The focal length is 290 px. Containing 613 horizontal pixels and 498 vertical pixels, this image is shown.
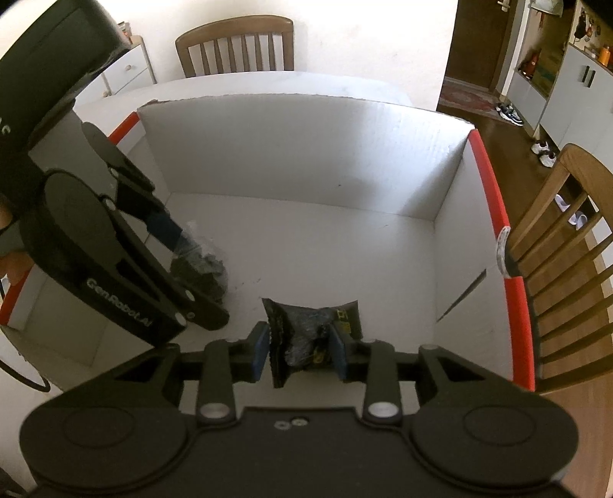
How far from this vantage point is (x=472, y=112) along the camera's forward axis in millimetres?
1780

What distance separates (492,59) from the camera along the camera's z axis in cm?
170.7

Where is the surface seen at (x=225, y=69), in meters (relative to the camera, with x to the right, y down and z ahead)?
(-0.310, -0.801, 0.959)

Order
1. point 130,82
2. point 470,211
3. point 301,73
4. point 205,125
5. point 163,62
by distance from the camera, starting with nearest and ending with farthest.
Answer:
point 470,211 → point 205,125 → point 301,73 → point 130,82 → point 163,62

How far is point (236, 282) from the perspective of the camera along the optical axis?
0.740ft

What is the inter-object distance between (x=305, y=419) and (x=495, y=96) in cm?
314.3

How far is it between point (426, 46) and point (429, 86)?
189 millimetres

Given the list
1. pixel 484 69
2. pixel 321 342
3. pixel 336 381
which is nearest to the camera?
pixel 321 342

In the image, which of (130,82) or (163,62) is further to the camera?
(163,62)

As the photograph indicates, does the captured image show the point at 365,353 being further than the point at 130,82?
No

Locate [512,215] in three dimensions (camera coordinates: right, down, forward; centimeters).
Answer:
(116.0, -25.8, 123.5)

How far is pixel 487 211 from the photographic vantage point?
0.132 meters

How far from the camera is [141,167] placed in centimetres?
22.6

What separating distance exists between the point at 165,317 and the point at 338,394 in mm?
124

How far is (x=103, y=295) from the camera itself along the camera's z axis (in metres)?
0.090

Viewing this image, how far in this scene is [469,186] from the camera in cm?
16.3

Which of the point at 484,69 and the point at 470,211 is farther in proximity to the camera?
the point at 484,69

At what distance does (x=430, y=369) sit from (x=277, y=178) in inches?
8.35

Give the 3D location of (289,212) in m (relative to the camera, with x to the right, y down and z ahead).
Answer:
(-0.010, -0.046, 0.260)

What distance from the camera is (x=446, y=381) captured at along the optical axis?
65mm

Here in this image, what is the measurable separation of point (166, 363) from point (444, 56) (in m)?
1.279

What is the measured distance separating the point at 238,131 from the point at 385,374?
20.8cm

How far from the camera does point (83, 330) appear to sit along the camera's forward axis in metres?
0.176
